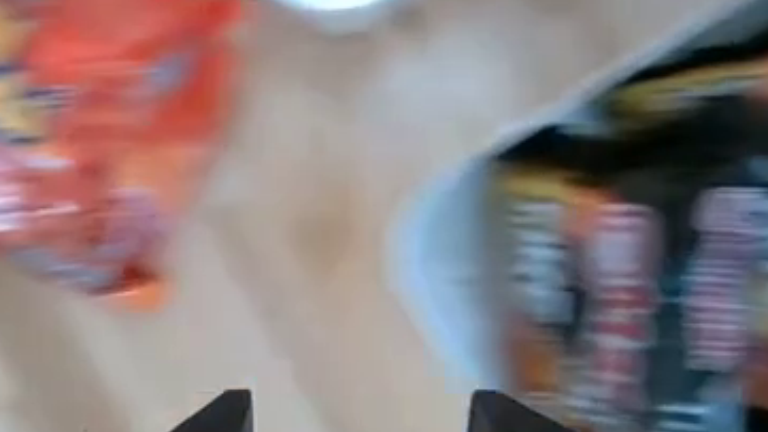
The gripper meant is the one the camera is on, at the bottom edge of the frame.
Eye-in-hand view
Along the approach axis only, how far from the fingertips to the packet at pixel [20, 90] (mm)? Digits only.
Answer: 132
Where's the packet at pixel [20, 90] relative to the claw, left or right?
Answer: left
